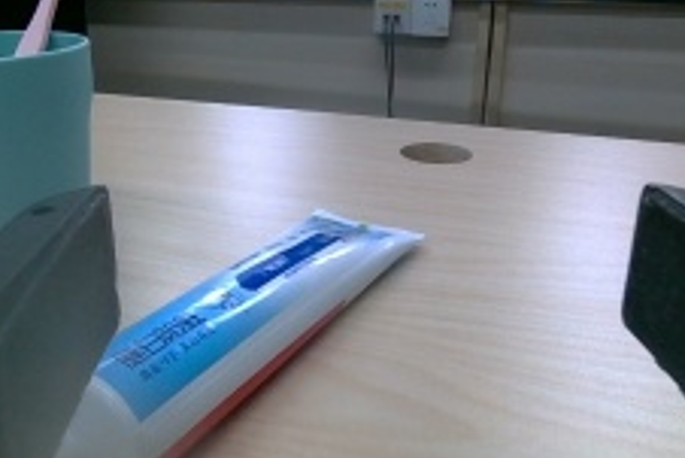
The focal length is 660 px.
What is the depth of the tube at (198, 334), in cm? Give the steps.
Real size ≈ 3.6 cm
Edge pixels: (170, 303), (251, 393)
Size in the image = √((251 - 170)² + (393 - 303)²) = 121 px
Depth = focal length × real size / size in the image = 660 × 3.6 / 121 = 19.6 cm
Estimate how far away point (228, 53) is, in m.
1.64
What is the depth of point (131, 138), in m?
0.49
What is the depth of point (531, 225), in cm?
34.1
